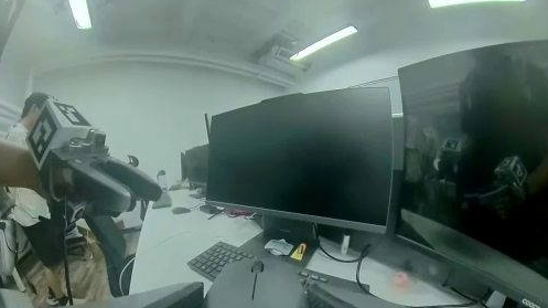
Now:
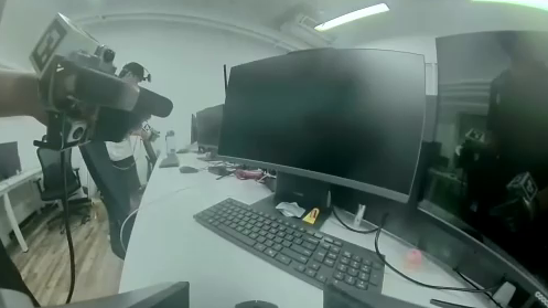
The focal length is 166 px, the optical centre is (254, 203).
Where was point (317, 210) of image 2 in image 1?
[303, 245]
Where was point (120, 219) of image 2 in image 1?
[118, 263]
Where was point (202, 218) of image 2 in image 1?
[195, 265]
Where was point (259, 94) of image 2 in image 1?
[240, 141]
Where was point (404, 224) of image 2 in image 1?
[387, 250]
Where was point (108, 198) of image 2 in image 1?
[104, 243]
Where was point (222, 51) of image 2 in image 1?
[204, 89]
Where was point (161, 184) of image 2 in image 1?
[155, 230]
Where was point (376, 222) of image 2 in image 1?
[361, 251]
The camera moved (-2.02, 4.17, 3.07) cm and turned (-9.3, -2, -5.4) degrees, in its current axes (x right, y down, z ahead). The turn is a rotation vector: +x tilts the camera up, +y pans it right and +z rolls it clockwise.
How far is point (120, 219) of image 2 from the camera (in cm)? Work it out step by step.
Match in image 1: (118, 263)
Lens distortion: too large to triangulate
Estimated depth ≈ 64.9 cm
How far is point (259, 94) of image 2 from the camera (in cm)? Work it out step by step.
Match in image 1: (240, 141)
Lens distortion: too large to triangulate
Estimated depth ≈ 42.4 cm
